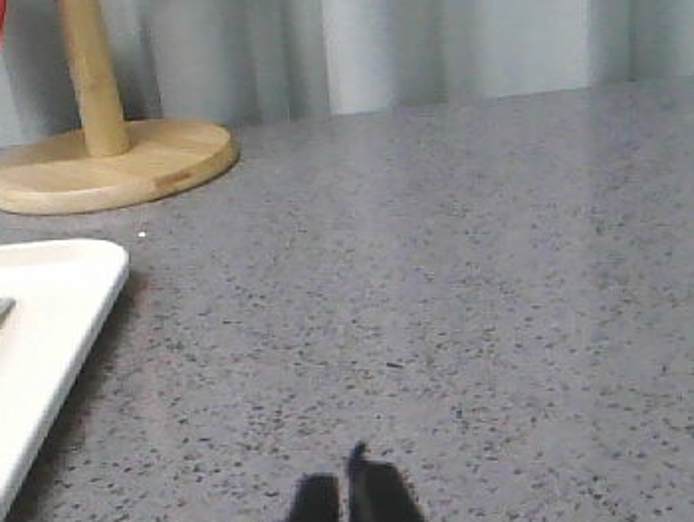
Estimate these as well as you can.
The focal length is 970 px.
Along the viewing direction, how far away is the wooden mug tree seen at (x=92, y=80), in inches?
It's 22.2 inches away.
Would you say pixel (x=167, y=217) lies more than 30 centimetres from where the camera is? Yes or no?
yes
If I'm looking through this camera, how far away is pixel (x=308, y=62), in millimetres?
Roughly 660 millimetres.
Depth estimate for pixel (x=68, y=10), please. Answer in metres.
0.548 metres or so.
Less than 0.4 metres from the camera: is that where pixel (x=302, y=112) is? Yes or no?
no
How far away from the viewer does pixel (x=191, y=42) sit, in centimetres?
About 64.8 centimetres from the camera.
